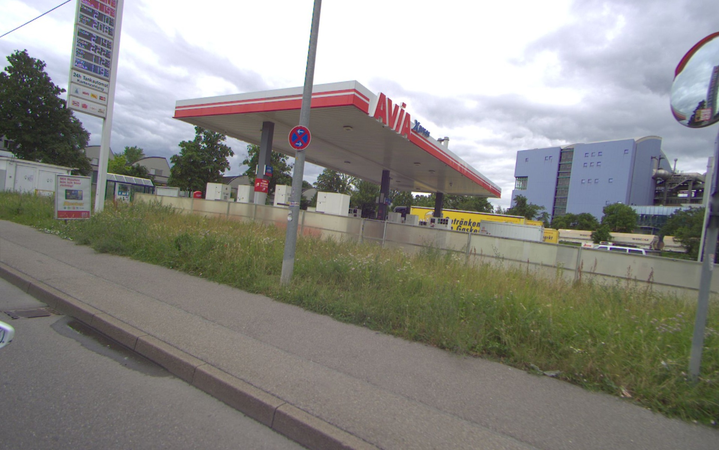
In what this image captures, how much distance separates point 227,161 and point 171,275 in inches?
2374

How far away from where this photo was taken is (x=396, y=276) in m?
6.27

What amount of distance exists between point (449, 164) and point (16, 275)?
1806 centimetres

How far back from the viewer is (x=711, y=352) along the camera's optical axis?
3.81 metres

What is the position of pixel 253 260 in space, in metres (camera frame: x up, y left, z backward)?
(-0.47, 2.04, -7.00)

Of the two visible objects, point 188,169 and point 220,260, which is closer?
point 220,260

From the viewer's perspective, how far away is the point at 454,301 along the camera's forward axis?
16.1 ft

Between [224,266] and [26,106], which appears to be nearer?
[224,266]

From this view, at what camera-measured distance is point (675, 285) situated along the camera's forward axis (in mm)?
7447

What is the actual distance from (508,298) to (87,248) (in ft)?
29.8

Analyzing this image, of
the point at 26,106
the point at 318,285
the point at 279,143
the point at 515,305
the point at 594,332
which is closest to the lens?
the point at 594,332

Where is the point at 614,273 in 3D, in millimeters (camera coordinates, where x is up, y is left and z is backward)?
(-791, -5484, -7993)

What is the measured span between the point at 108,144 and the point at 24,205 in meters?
3.51

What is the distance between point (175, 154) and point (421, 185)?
134 feet

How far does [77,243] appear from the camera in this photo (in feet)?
28.3

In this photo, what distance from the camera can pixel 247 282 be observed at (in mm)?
6291

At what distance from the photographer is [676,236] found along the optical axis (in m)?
75.5

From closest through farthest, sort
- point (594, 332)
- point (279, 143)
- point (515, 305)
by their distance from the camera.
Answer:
1. point (594, 332)
2. point (515, 305)
3. point (279, 143)

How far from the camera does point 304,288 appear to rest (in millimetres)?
5888

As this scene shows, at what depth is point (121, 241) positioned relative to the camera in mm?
8406

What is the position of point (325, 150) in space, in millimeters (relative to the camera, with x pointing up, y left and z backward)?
(4603, 1987, -20855)

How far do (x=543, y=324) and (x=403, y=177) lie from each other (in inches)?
905
